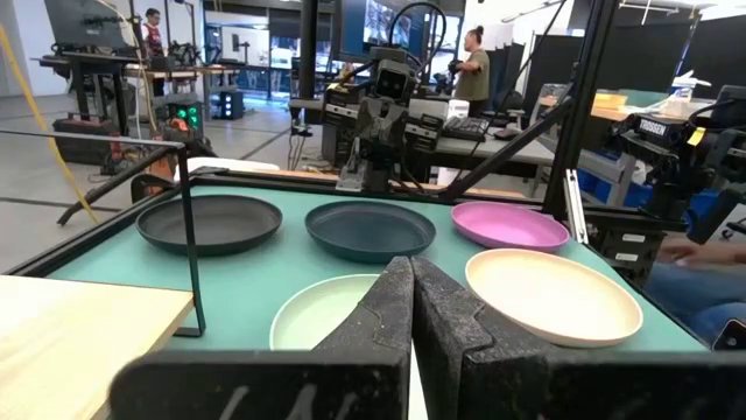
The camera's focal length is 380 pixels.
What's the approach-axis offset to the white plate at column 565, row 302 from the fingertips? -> Around 29.2 cm.
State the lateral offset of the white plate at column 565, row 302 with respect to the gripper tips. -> 21.7 cm to the right.
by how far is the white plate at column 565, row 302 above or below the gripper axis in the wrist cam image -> 20.0 cm down.
